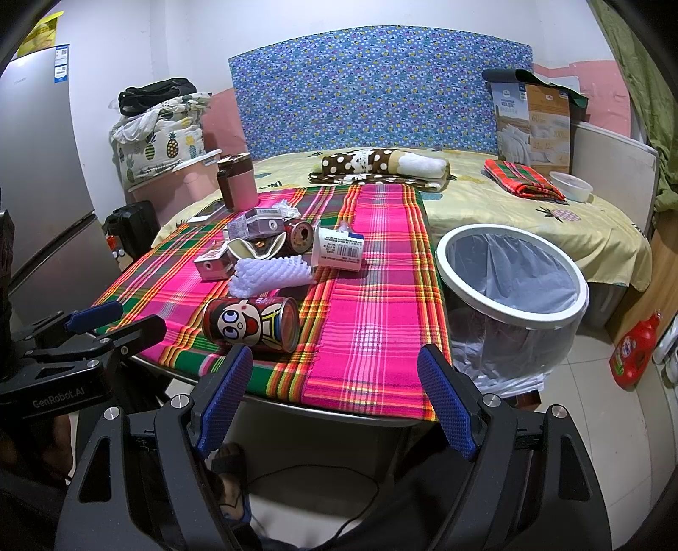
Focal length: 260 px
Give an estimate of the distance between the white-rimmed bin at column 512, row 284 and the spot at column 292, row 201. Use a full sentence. A string stretched from the white-rimmed bin at column 512, row 284 to the spot at column 292, row 201 would measure 50.8 cm.
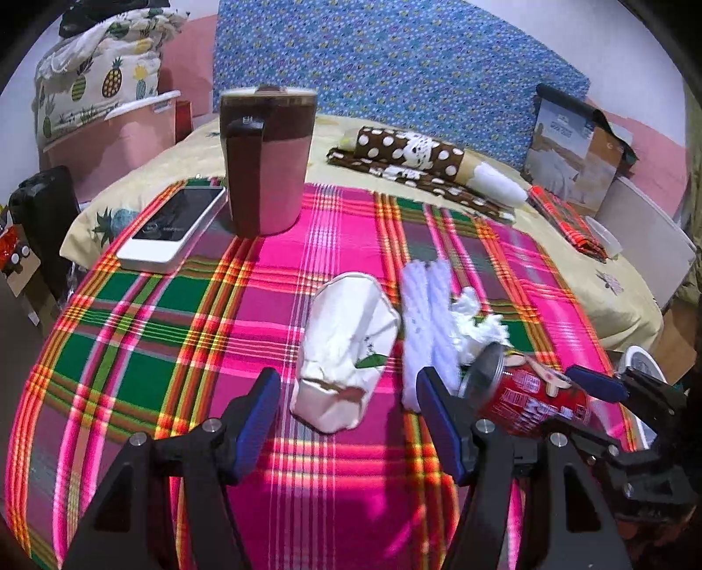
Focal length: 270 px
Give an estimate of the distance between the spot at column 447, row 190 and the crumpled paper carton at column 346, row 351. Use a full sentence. A string stretched from the spot at column 447, row 190 to the crumpled paper carton at column 346, row 351 would measure 59.4 cm.
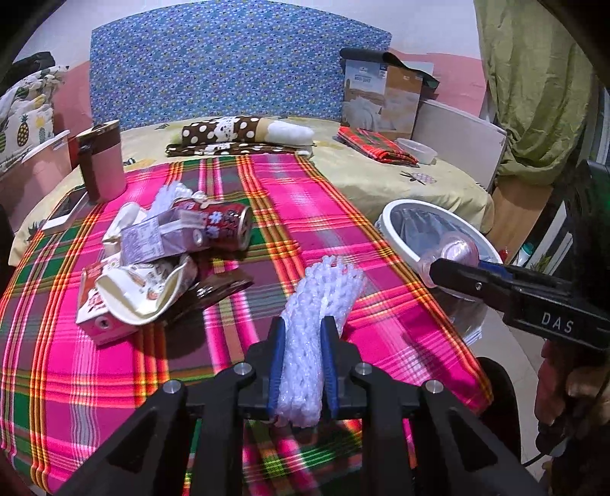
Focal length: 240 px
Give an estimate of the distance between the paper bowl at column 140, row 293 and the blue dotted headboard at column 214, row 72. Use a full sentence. A string stretched from the paper bowl at column 140, row 293 to the blue dotted headboard at column 214, row 72 would measure 141.3 cm.
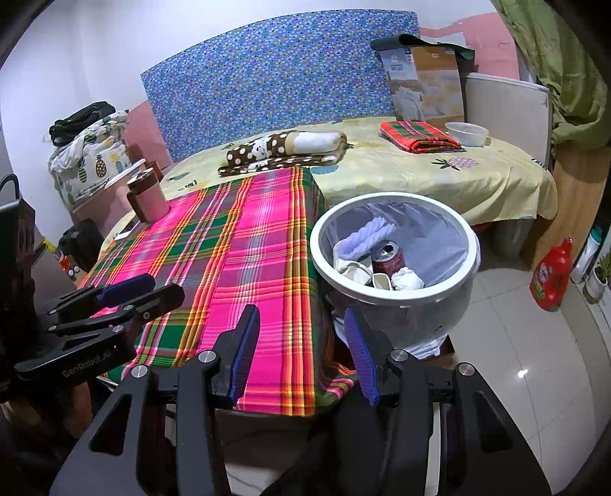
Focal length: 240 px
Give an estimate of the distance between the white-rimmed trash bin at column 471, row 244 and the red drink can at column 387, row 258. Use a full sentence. A string stretched from the white-rimmed trash bin at column 471, row 244 to the red drink can at column 387, row 258 would measure 12.4 cm.
